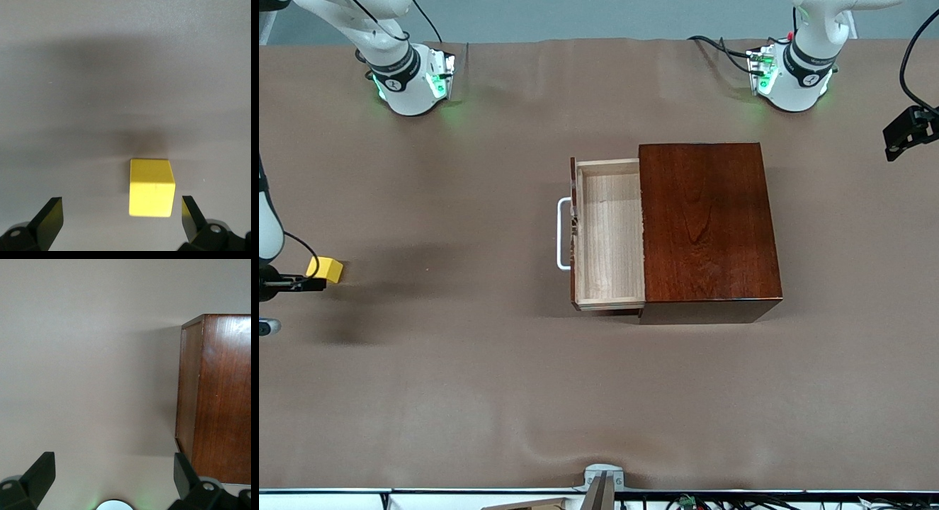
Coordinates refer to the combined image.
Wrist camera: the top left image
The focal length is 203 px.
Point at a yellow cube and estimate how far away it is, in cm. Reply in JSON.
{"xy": [150, 187], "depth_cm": 21.7}
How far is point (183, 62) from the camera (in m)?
0.209
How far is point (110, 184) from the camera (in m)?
0.272
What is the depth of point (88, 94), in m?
0.223
